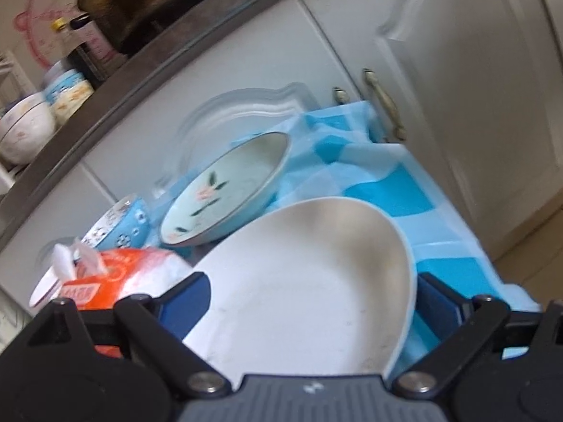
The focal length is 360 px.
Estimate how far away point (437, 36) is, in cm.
46.7
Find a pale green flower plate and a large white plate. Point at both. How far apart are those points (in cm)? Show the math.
Pale green flower plate: pixel (224, 188), depth ≈ 38.7 cm
Large white plate: pixel (310, 288), depth ≈ 17.9 cm
Gap in the image plane ≈ 11.1 cm
Depth gap = 38.7 − 17.9 = 20.8 cm
Straight-line distance = √(gap in the image plane² + depth gap²) = √(11.1² + 20.8²) = 23.6 cm
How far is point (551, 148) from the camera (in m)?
0.605
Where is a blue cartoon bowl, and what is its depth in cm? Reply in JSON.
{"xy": [123, 226], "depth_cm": 34.4}
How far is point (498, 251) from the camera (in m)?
0.689
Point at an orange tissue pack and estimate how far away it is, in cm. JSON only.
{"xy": [123, 279], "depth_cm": 20.5}
